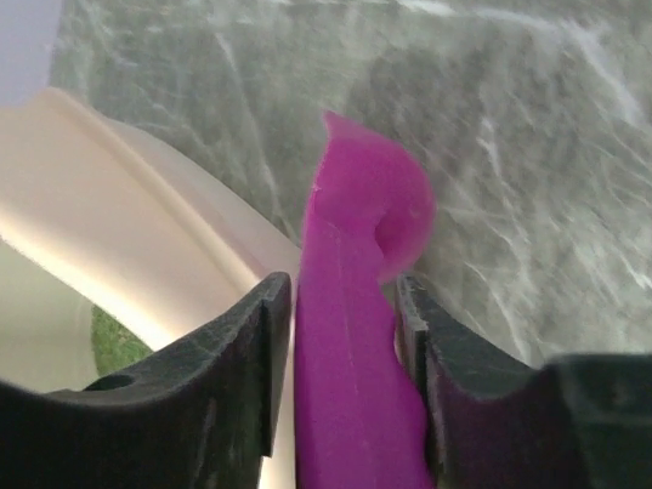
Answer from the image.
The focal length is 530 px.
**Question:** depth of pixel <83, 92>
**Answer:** approx. 19.2 inches

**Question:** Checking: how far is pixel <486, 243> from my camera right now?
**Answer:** approx. 9.0 inches

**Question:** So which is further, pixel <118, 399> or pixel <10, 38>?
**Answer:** pixel <10, 38>

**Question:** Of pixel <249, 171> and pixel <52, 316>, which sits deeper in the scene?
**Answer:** pixel <52, 316>

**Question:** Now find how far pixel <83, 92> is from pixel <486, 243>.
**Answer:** approx. 16.2 inches

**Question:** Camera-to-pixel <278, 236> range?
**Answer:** approx. 11.1 inches

